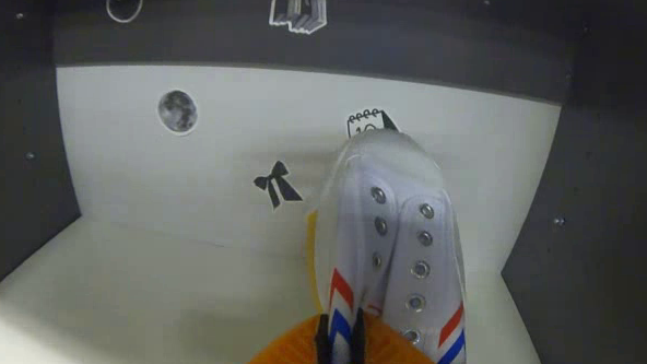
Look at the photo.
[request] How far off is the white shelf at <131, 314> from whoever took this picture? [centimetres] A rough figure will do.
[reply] 23
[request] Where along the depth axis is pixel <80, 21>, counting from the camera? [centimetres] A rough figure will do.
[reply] 24
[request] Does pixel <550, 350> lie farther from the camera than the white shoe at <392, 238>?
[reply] yes
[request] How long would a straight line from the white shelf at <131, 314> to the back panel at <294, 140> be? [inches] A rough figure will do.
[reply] 8
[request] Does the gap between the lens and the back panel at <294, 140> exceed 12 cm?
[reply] yes
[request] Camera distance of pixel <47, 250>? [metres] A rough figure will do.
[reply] 0.28
